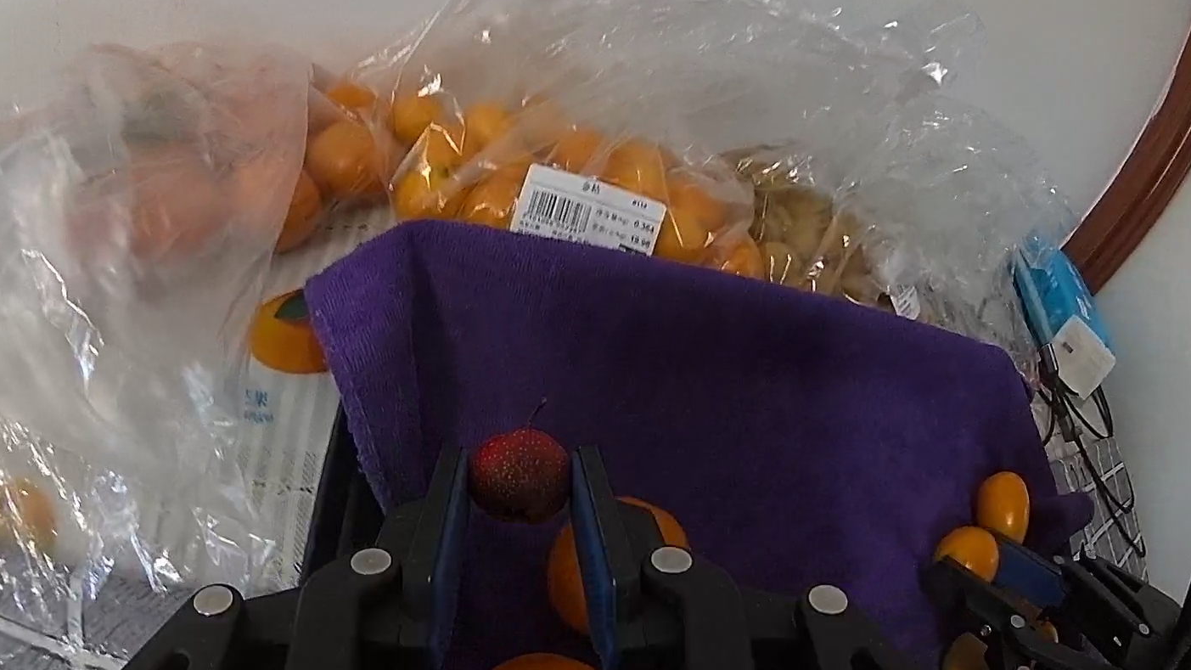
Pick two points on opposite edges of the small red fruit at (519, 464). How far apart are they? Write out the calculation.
Real size ≈ 2.2 cm
Edges: (519, 428), (519, 520)
Size in the image = 520 - 428 = 92 px
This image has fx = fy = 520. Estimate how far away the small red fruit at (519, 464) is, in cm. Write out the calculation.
Depth = focal length × real size / size in the image = 520 × 2.2 / 92 = 12.4 cm
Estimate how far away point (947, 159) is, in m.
0.219
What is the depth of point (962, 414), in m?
0.201
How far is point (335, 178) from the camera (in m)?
0.207
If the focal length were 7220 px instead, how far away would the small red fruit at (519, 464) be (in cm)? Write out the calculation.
Depth = focal length × real size / size in the image = 7220 × 2.2 / 92 = 172.7 cm
